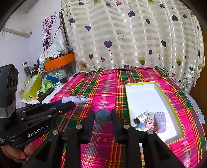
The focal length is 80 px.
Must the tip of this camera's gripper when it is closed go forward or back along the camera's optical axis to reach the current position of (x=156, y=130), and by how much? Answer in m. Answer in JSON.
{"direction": "forward", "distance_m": 0.024}

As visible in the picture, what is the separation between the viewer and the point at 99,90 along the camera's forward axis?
1.340ft

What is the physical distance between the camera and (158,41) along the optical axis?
1.465 ft

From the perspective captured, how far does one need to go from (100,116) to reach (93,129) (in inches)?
6.05

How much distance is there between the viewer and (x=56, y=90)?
52.3 centimetres

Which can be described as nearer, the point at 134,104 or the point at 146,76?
the point at 134,104

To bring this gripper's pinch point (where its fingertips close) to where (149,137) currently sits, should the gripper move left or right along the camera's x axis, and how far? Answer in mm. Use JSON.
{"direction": "right", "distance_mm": 43}

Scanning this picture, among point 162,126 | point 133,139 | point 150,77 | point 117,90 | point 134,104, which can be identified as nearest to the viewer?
point 133,139

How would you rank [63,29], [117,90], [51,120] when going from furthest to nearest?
1. [63,29]
2. [117,90]
3. [51,120]

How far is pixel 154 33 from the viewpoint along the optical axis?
0.416 meters

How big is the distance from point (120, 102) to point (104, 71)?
0.370 m

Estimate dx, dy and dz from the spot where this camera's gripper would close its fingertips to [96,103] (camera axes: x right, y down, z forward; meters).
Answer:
(-0.025, 0.018, 0.196)

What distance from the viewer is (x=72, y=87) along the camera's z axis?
498mm

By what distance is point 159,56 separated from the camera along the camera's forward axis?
517mm

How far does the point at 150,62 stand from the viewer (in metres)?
0.556

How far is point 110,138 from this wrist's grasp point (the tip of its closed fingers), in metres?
0.118

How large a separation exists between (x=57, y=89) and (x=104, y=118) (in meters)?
0.571

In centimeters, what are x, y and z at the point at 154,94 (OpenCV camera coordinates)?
(22.3, 1.4, 29.2)

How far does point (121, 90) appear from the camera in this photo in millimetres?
368

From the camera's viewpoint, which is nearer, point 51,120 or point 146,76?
point 51,120

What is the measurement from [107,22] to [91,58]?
349mm

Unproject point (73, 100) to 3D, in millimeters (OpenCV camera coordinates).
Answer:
(-64, 22, 167)

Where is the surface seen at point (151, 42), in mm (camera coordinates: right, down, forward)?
(392, -386, 460)

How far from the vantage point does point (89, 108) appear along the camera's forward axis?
312 mm

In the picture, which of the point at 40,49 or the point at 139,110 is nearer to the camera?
the point at 139,110

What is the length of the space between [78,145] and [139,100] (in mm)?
286

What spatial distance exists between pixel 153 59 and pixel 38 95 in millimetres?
1029
